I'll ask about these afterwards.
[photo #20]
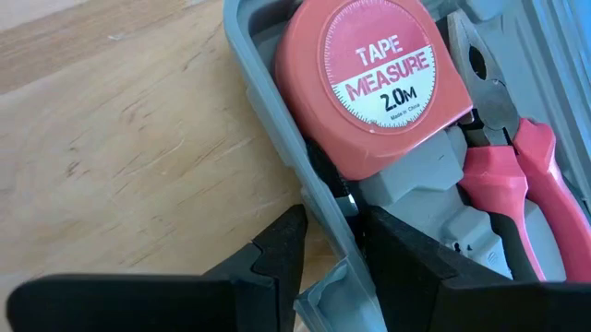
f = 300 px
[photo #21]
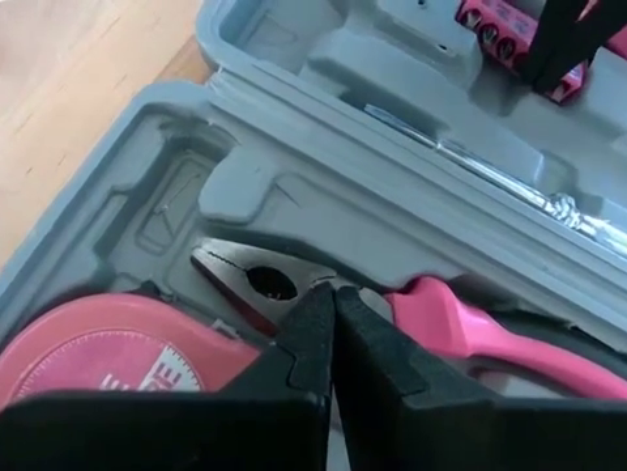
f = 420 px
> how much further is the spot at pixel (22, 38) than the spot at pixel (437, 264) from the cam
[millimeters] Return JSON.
{"result_mm": 24}
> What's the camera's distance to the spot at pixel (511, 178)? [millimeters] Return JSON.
{"result_mm": 117}
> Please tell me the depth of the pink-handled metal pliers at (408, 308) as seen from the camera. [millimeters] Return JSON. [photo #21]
{"result_mm": 96}
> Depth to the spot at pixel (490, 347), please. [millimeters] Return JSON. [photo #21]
{"result_mm": 94}
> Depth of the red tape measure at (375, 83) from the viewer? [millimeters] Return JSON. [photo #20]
{"result_mm": 87}
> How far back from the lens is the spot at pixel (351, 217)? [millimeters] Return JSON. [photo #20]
{"result_mm": 98}
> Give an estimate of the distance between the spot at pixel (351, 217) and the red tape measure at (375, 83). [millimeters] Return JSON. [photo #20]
{"result_mm": 43}
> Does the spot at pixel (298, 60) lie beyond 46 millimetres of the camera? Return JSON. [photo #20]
{"result": true}
